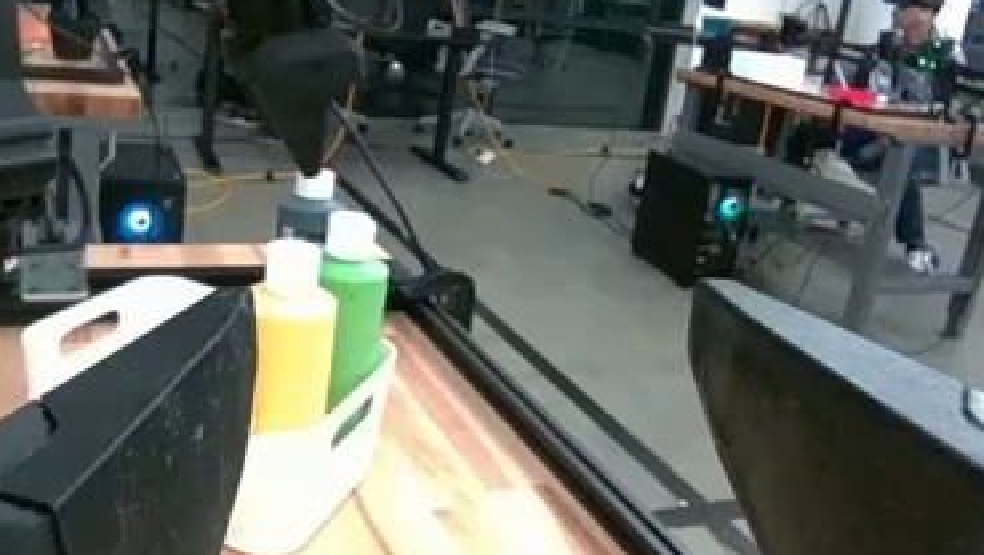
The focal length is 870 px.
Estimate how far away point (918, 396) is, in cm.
7.6
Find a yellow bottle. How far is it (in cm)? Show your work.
Pixel: (294, 305)
Endpoints: (292, 429), (296, 242)
Size in pixels = sqrt((296 - 292)**2 + (429 - 242)**2) = 187 px
Actual size ~ 9.5 cm
Distance from the camera = focal length * actual size / size in pixels = 870 * 9.5 / 187 = 44.2 cm
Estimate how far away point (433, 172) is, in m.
5.089
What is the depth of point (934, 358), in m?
3.173
